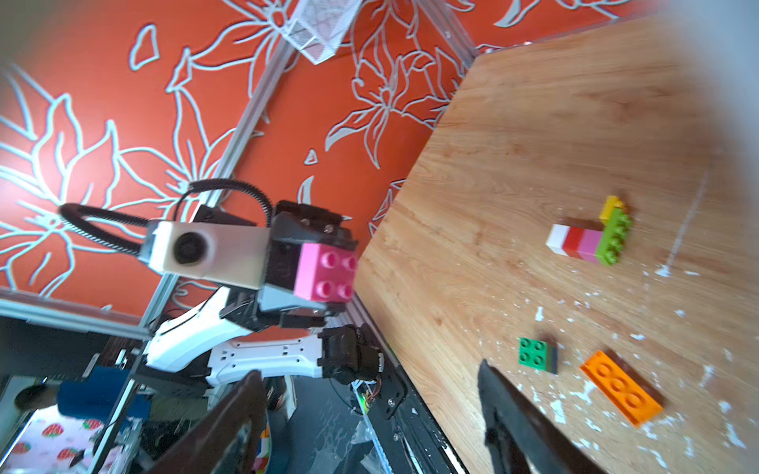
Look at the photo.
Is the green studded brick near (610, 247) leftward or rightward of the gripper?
right
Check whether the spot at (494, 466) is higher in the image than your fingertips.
no
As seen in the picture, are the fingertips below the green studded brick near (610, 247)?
yes
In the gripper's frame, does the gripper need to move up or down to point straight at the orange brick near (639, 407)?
down
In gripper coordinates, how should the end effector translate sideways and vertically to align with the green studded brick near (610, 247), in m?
right: 0.297 meters; down: 0.078 meters
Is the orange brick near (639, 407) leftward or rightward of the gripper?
right
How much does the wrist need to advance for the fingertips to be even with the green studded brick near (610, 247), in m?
0.229 meters
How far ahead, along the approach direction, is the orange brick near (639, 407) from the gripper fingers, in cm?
10.8 centimeters
